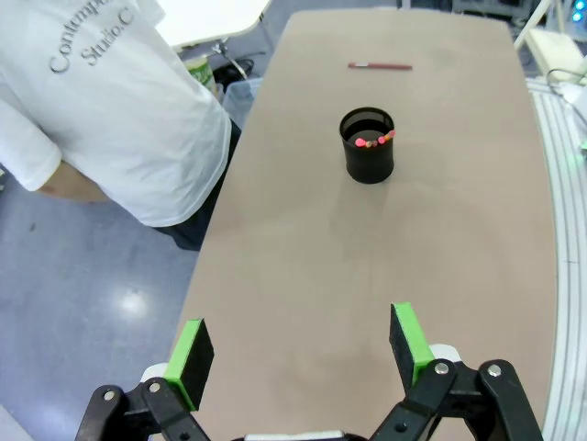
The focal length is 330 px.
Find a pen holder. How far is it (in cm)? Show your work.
Pixel: (370, 165)
Edges: (366, 107), (366, 183)
Size in the image = 183 − 107 = 76 px
Physical size ≈ 12.4 cm
Distance = focal length × physical size ÷ size in the image = 330 × 12.4 ÷ 76 = 53.8 cm
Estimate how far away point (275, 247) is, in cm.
54.2
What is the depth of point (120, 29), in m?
0.462
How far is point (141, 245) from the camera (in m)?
1.803
